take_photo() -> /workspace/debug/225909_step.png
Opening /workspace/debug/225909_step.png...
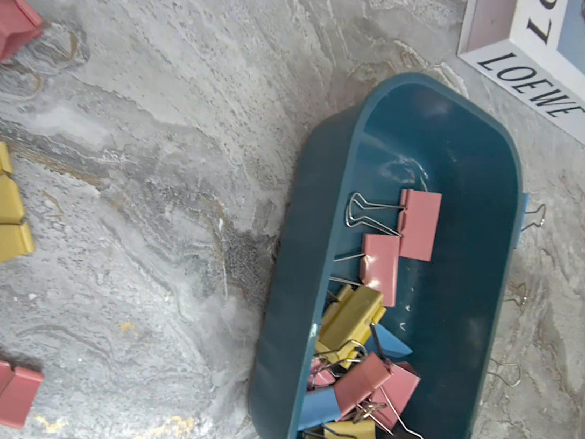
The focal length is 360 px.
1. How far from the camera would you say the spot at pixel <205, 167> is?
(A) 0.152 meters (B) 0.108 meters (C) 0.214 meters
C
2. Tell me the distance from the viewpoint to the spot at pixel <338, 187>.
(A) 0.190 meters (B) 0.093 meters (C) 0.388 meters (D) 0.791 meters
A
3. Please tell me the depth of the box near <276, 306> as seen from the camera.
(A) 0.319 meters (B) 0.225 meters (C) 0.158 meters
B
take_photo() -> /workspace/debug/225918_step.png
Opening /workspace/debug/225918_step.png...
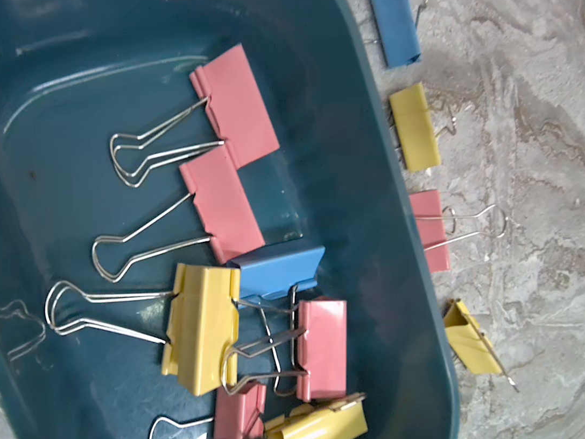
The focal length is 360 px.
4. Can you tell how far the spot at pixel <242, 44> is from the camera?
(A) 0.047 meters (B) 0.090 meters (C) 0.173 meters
C
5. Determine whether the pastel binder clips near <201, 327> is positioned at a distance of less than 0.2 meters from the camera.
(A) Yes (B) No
A
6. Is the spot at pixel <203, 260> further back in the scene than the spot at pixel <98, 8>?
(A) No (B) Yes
B
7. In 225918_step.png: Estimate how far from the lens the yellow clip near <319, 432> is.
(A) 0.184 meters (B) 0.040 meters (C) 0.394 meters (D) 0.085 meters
A
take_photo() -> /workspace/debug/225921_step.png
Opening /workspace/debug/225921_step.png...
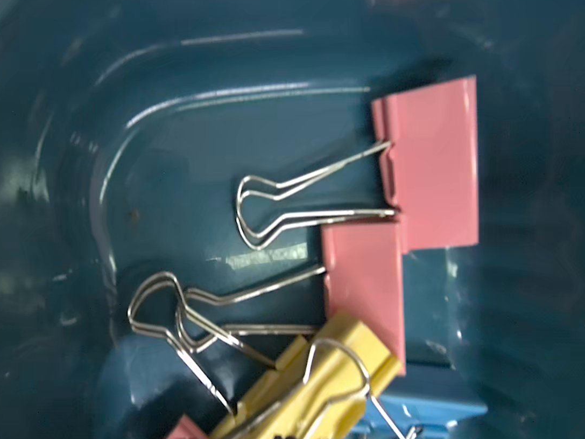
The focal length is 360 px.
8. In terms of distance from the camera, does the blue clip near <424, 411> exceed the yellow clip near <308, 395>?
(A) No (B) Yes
B
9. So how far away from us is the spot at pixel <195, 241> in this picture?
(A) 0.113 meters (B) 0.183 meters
A
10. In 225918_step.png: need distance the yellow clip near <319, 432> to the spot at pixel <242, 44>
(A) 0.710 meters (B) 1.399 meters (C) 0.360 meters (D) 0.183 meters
D
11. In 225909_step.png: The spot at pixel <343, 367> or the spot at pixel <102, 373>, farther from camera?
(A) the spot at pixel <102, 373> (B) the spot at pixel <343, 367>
B
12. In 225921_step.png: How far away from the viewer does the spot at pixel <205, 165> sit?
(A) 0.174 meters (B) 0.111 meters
B
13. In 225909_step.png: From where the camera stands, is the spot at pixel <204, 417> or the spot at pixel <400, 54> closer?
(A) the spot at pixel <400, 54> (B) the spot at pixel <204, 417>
B
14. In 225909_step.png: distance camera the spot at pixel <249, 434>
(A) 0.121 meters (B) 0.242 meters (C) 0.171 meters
B
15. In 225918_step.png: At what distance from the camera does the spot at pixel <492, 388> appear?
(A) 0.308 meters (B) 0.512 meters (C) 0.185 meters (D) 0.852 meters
A
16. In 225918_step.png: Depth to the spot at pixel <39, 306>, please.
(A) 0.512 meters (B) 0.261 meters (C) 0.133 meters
C
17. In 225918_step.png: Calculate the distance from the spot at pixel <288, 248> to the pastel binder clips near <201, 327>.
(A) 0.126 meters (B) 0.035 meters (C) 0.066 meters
C
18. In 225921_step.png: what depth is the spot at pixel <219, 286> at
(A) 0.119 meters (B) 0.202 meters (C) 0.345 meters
A
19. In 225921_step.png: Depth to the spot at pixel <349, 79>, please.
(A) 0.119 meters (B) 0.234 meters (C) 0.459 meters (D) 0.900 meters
A
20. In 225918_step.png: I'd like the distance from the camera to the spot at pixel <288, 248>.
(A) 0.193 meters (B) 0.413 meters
A
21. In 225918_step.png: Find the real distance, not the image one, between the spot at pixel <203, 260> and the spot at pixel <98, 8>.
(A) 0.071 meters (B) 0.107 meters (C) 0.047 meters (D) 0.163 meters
B
